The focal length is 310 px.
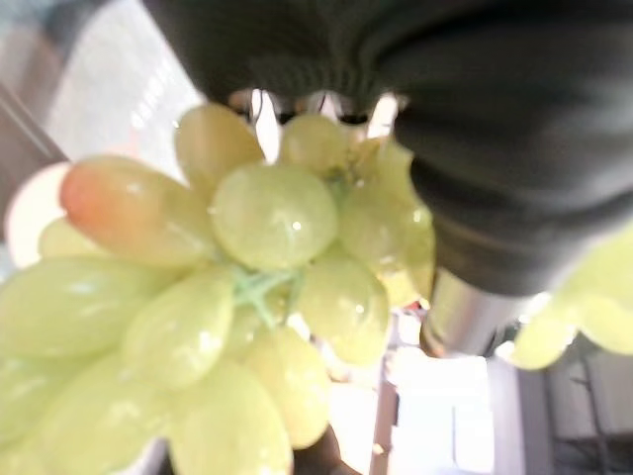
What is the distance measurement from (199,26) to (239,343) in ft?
0.263

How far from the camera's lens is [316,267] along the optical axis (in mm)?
95

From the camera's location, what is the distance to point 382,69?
0.054 m

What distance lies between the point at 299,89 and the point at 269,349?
0.077 meters

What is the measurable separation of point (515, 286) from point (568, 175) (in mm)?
24

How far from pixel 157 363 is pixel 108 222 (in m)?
0.038

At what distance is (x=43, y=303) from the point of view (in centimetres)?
7.7

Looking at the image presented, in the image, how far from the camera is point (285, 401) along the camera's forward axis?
3.81 inches

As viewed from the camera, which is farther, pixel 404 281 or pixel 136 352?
pixel 404 281

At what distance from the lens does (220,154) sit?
0.309ft

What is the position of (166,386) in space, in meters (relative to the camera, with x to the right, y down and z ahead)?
(-0.039, 0.032, 0.078)

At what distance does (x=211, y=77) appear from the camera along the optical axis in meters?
0.078

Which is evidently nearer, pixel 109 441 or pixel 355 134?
pixel 109 441

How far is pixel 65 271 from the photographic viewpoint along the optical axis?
8.1 centimetres

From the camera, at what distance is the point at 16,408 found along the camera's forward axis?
0.238 ft

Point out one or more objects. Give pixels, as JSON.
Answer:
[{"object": "grapes", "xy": [247, 286]}]

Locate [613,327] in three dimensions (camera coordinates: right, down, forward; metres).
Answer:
(0.089, 0.022, 0.096)
